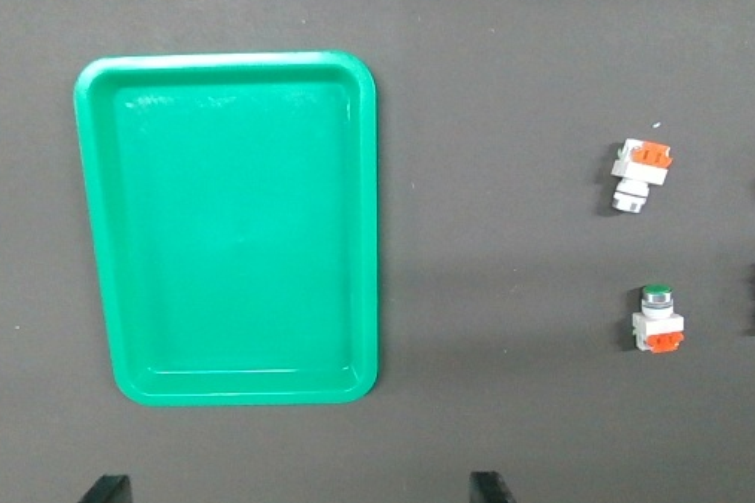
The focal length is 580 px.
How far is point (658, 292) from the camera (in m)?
0.559
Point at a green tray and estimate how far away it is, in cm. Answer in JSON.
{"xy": [228, 229], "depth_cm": 56.2}
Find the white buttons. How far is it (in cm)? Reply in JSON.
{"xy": [642, 173], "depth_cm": 52.0}
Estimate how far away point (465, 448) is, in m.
0.631
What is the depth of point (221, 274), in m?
0.574
